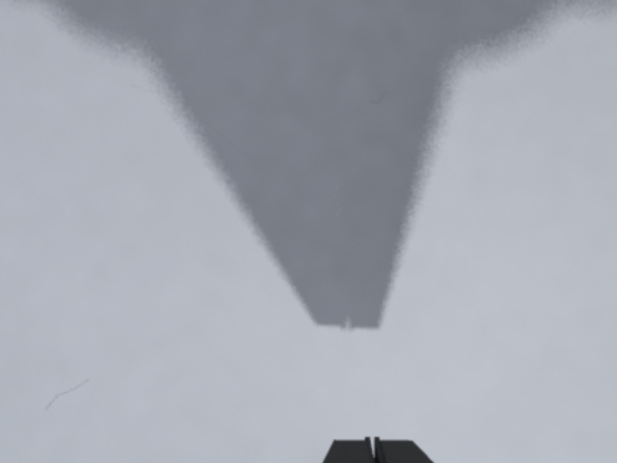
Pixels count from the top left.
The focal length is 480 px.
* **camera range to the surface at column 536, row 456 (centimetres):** 14.8
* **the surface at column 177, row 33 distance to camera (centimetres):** 10.7
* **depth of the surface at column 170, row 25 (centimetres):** 10.6
